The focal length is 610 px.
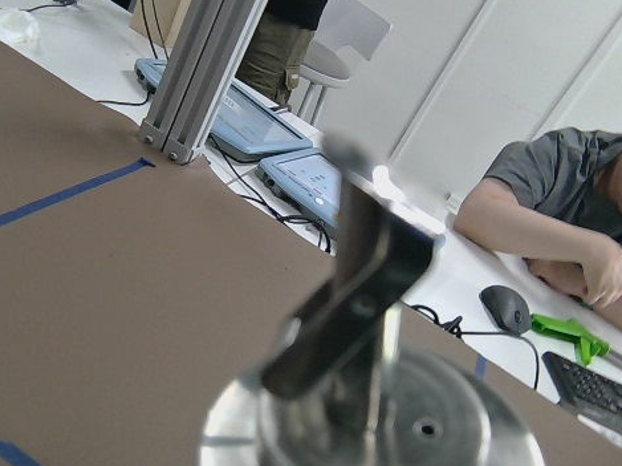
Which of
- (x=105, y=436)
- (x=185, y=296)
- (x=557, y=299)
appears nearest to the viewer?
(x=105, y=436)

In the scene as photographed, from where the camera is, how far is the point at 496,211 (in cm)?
118.3

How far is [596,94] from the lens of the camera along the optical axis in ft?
7.412

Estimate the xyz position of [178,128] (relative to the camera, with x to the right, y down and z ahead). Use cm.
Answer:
(-13.8, -10.9, 63.5)

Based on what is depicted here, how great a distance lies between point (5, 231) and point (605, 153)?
1147mm

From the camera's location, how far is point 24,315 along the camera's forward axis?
390 mm

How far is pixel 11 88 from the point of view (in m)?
0.623

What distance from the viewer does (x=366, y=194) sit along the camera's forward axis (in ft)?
0.515

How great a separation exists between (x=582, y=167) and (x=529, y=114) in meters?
1.179

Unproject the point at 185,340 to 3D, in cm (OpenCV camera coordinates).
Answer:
(-9.2, 7.9, 44.5)

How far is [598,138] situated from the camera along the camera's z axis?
127.8cm

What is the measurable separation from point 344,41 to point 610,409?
1.642m

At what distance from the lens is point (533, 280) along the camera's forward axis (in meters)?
1.202

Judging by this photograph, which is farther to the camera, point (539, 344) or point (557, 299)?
point (557, 299)

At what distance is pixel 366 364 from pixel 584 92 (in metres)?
2.370

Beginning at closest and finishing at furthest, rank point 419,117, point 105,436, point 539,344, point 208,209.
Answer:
point 105,436, point 208,209, point 539,344, point 419,117

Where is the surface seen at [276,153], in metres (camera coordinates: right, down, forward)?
(-0.059, -0.136, 1.052)

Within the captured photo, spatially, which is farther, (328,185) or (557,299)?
(557,299)

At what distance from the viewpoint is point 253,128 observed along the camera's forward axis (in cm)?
106.5

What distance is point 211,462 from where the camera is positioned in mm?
179

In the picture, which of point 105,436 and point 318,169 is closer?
point 105,436

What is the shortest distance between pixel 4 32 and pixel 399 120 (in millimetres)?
1743

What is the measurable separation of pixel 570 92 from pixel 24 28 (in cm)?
192.5
